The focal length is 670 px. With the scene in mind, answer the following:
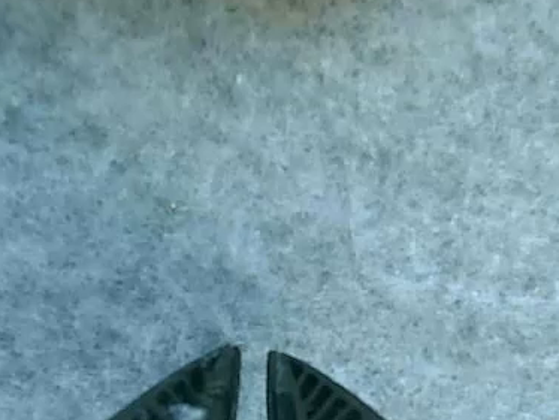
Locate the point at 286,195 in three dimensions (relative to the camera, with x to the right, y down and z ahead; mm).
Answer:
(1, -3, 137)

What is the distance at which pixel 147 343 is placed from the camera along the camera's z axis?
13.1 cm

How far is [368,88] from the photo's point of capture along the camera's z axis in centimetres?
14.1

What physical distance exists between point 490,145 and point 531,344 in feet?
0.139

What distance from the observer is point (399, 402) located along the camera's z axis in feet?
0.437

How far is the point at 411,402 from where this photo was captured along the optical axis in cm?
13.3

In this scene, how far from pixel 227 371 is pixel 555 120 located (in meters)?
0.088

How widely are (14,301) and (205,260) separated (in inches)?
1.45

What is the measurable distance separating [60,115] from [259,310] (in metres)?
0.055

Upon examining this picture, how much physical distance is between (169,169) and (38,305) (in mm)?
36

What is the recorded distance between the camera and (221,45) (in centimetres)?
14.0

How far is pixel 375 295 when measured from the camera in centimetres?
13.6

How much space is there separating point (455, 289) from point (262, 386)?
4.4cm

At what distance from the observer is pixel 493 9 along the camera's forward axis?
0.480 ft

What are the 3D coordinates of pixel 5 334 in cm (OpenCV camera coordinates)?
(-5.2, 2.4, 12.9)

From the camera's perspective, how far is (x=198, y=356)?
13.1cm

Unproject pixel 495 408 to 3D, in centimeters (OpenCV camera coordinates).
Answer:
(4.4, 4.1, 13.5)

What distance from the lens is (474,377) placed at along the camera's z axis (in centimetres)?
13.5
